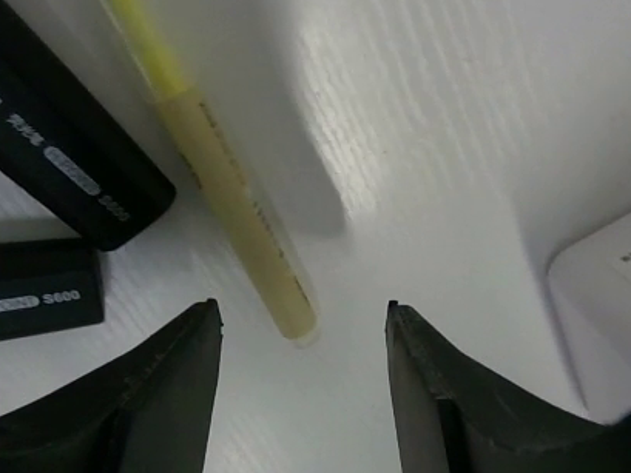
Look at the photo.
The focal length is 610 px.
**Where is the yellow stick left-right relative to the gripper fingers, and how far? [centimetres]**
Left by 1.9 cm.

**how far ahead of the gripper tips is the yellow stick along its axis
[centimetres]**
Approximately 2.5 cm.

